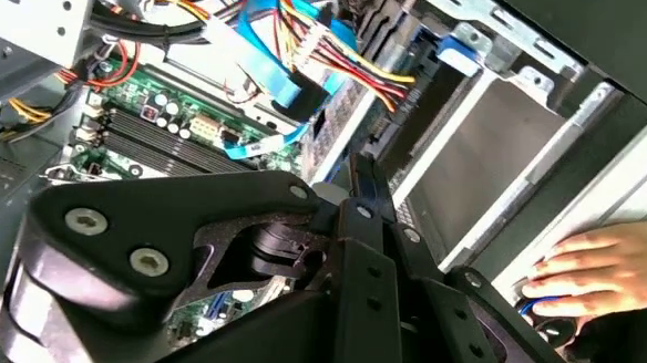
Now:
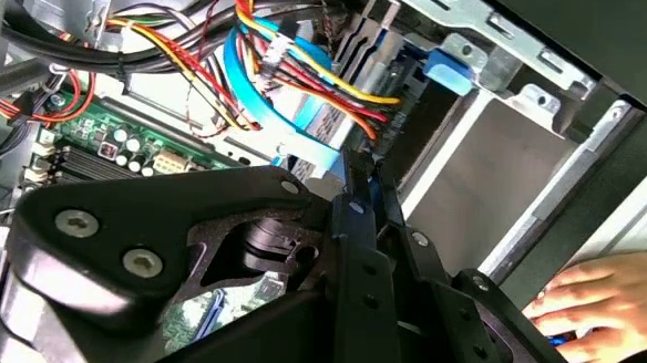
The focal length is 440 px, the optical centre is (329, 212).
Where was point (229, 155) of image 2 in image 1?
[258, 119]
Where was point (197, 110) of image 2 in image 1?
[231, 76]
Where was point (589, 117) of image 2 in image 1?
[577, 97]
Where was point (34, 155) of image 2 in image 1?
[84, 116]
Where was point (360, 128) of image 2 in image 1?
[381, 102]
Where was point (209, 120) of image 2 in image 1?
[241, 86]
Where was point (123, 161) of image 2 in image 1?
[163, 122]
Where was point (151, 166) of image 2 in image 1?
[187, 128]
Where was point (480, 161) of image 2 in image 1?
[486, 130]
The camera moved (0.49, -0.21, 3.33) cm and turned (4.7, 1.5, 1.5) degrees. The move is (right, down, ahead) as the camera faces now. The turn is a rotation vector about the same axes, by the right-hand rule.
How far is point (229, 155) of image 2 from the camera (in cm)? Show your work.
Same point in image 1: (258, 119)
Lens distortion: small
Without the rotation = (258, 119) rotated by (-4.7, -1.5, -1.5) degrees = (245, 158)
Disparity in x = 245 - 229 = 16 px
Pixels from centre = 245 - 329 = -84 px
Depth = (focal length · move right - pixels from centre · move ahead) / disparity = (440 · 0.49 - (-84) · 3.33) / 16 = (215.6 - (-279.72)) / 16 = 495.32 / 16 = 31.0 cm
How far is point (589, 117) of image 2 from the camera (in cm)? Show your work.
Same point in image 1: (577, 97)
Lens distortion: small
Without the rotation = (577, 97) rotated by (-4.7, -1.5, -1.5) degrees = (555, 130)
Disparity in x = 555 - 589 = -34 px
Pixels from centre = 555 - 329 = 226 px
Depth = (focal length · move right - pixels from centre · move ahead) / disparity = (440 · 0.49 - 226 · 3.33) / (-34) = (215.6 - 752.58) / (-34) = -536.98 / (-34) = 15.8 cm
